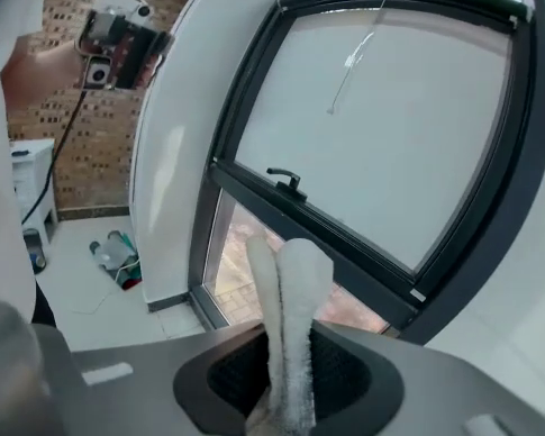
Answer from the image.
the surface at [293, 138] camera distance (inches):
20
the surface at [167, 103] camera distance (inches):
21
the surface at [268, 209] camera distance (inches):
19
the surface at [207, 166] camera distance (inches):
28
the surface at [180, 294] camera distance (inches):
36
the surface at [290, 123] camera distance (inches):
20
